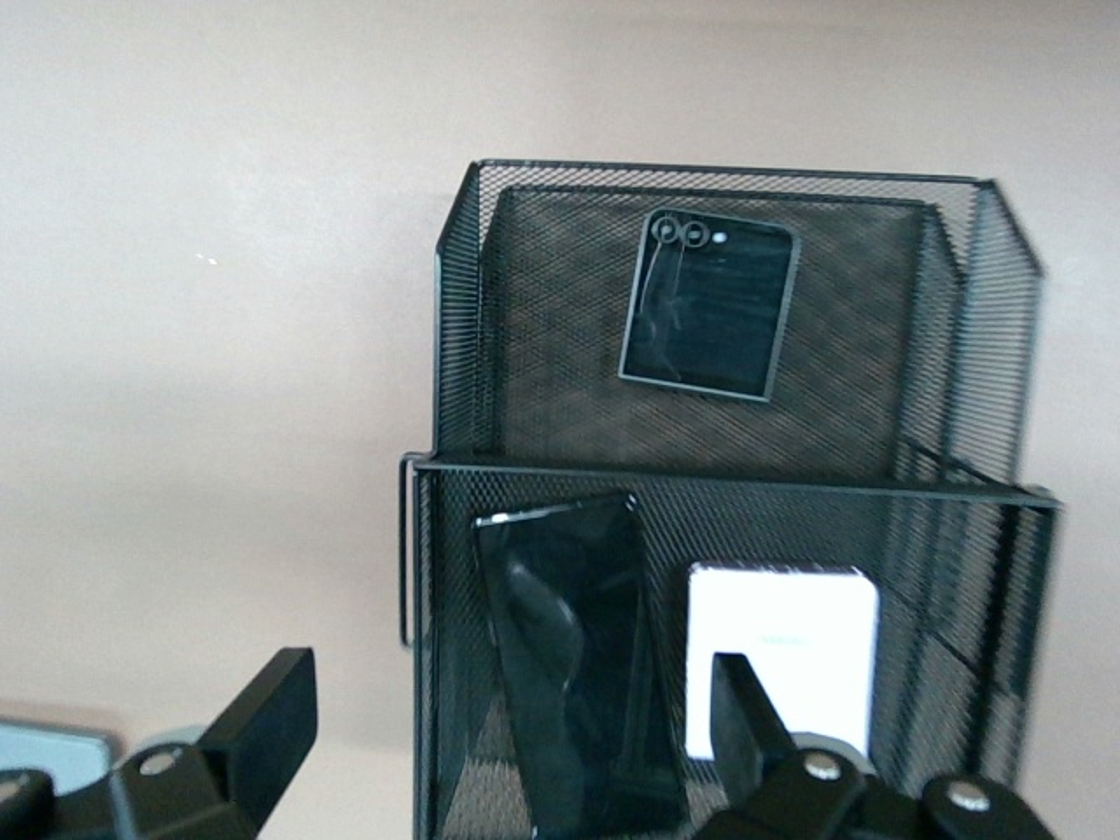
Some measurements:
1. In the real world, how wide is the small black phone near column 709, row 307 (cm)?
Approx. 7.2 cm.
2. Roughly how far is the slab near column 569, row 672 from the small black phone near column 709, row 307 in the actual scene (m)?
Approx. 0.178 m.
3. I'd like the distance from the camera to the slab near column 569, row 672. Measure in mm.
Approx. 292 mm.
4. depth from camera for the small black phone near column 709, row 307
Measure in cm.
Approx. 32.0 cm.
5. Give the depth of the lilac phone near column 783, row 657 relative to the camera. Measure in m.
Approx. 0.278 m.
